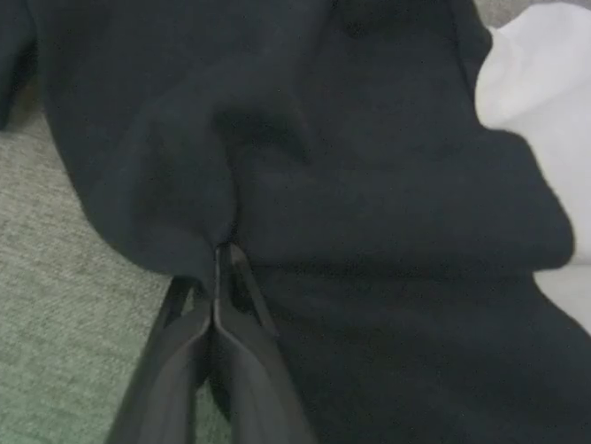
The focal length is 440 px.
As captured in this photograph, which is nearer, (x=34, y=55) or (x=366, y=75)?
(x=34, y=55)

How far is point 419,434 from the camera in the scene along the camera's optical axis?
4.24 inches

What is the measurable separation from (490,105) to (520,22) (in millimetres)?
47

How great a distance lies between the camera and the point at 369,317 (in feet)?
0.364

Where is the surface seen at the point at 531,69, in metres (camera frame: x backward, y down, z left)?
(-0.154, -0.051, -0.078)

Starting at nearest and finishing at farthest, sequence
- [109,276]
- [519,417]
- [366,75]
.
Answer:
[109,276]
[519,417]
[366,75]

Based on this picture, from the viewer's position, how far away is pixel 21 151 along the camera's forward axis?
100 millimetres

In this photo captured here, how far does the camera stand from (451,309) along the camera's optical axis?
11.9cm

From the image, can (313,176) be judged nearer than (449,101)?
Yes

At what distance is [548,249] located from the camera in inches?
5.03

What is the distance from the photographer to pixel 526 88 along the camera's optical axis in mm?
151

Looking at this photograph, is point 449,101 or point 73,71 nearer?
point 73,71

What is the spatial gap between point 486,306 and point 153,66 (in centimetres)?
11.0

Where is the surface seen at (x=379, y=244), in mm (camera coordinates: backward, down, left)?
(-114, 5, -20)

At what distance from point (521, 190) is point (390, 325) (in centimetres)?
5.6

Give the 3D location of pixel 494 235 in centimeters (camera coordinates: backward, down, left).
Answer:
(-12.4, 0.3, -5.1)

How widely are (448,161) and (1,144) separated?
12.1 centimetres

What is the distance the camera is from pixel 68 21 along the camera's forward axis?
10.8 cm

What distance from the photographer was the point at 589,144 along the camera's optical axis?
0.143 meters

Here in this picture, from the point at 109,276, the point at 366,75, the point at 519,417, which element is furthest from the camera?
the point at 366,75

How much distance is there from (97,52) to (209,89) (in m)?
0.035

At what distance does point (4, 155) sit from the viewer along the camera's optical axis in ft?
0.324
